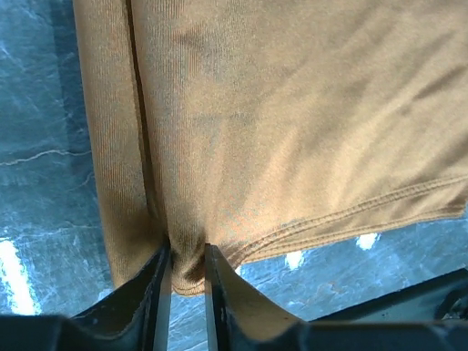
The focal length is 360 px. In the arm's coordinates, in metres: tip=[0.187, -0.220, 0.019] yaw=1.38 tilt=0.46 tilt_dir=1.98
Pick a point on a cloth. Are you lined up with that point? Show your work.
Cloth: at (268, 123)
Going straight down, the gripper lands at: (185, 251)
Gap right in the picture ≈ 0.039 m
Gap up in the picture ≈ 0.047 m
Picture right, in the arm's axes = (cos(yaw), sin(yaw)) = (cos(1.38), sin(1.38)) = (0.190, 0.982)
Picture up, in the arm's axes = (-sin(yaw), cos(yaw)) = (-0.982, 0.190)
Move = gap right × picture right + gap up × picture up = 0.039 × (0.190, 0.982) + 0.047 × (-0.982, 0.190) = (-0.039, 0.047) m
Goal = tip + move = (0.187, -0.220) + (-0.039, 0.047) = (0.148, -0.173) m
Distance to move = √((-0.039)² + 0.047²) = 0.061 m
Lined up (within 0.02 m)? 0.061 ≥ 0.02, so no
